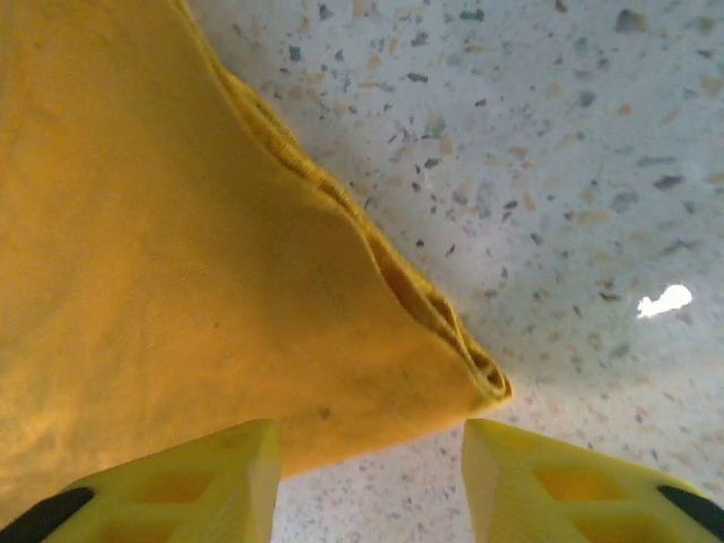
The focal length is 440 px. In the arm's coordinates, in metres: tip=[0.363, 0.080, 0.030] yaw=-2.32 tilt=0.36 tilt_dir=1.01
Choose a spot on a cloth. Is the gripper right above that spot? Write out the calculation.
Cloth: pixel (197, 285)
Where the gripper would land: (392, 388)
Offset right in the image ≈ -0.052 m
Offset up in the image ≈ 0.019 m
Image right, in the arm's axes = (cos(yaw), sin(yaw)) = (cos(-2.32), sin(-2.32)) = (-0.681, -0.732)
Image up, in the arm's axes = (-sin(yaw), cos(yaw)) = (0.732, -0.681)
Move = offset right × image right + offset up × image up = -0.052 × (-0.681, -0.732) + 0.019 × (0.732, -0.681) = (0.049, 0.025) m
Target = tip + move = (0.363, 0.080) + (0.049, 0.025) = (0.412, 0.105) m
Distance to move = √(0.049² + 0.025²) = 0.055 m
Lined up (within 0.02 m)? 0.055 ≥ 0.02, so no
